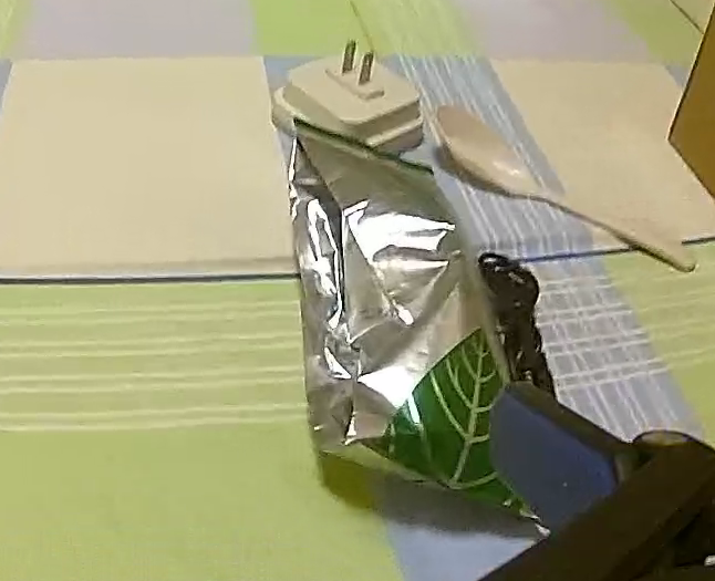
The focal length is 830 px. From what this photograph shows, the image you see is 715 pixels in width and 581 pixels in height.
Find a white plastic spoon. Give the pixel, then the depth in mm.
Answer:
(539,178), 434 mm

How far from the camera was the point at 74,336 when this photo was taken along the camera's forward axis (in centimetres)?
30.7

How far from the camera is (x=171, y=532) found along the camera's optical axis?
258mm

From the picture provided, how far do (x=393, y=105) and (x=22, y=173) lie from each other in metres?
0.185

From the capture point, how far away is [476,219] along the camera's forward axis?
401 mm

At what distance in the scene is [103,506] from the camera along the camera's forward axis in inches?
10.21

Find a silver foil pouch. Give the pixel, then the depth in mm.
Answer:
(390, 311), 294 mm

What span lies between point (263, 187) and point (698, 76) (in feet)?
0.862

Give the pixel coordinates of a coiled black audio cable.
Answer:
[517,322]

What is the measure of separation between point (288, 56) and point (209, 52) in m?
0.047

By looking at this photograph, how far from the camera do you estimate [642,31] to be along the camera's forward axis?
594 mm

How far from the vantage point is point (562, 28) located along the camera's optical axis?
0.569 m

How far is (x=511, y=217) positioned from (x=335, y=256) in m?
0.121

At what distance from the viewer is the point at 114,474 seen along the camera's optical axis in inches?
10.61

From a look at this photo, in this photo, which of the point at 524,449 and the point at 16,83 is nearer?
the point at 524,449

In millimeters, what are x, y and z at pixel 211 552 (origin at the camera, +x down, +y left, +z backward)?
(86, 45, -256)

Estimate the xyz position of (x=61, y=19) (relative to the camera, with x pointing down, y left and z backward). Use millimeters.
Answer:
(-166, 181, -467)

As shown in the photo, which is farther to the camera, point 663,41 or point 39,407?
point 663,41

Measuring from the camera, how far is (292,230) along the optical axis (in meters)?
0.373

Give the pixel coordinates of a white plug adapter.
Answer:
(351, 106)

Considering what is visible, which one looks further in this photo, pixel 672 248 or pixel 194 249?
pixel 672 248
